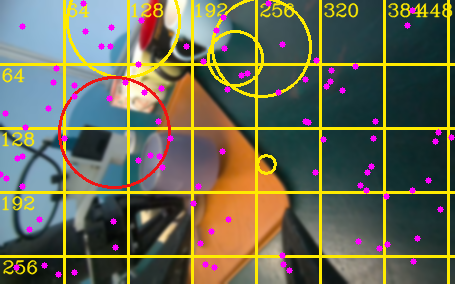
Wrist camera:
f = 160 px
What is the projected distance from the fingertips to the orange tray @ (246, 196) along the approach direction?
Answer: The approach-axis offset between the TCP and the orange tray @ (246, 196) is 10.5 cm.
